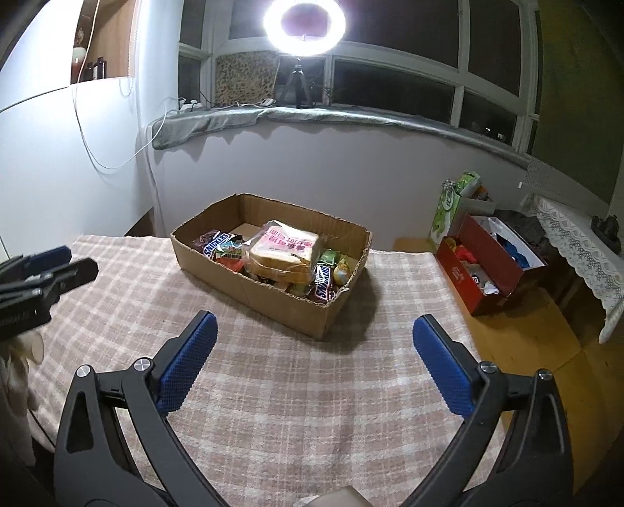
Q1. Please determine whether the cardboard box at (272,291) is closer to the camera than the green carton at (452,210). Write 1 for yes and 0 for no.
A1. 1

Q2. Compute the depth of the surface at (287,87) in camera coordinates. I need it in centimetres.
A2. 71.8 cm

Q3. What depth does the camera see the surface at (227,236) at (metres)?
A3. 0.344 m

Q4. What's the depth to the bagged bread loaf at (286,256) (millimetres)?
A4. 288 mm

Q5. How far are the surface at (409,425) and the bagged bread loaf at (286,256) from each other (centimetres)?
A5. 23.4 cm

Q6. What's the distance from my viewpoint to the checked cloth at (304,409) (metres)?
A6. 0.189 m

